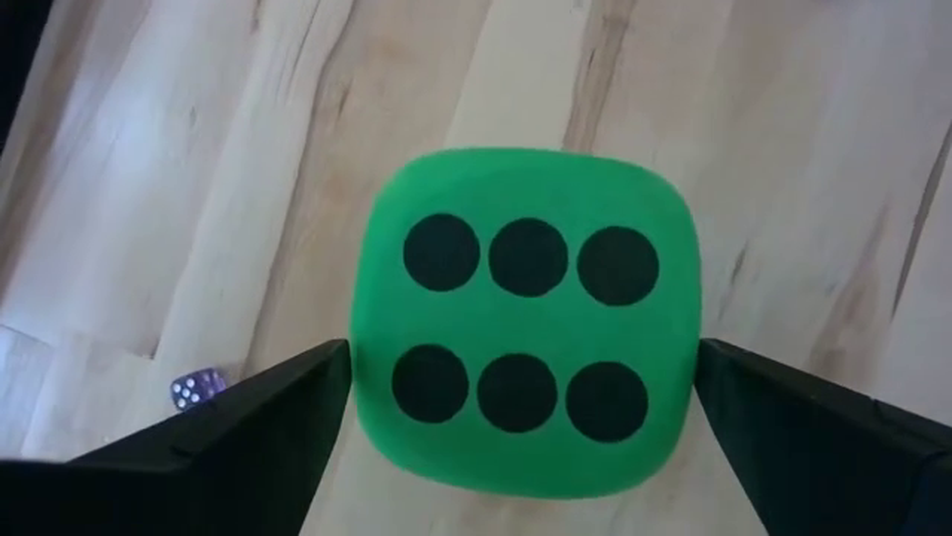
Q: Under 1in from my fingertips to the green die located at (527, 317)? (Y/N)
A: Y.
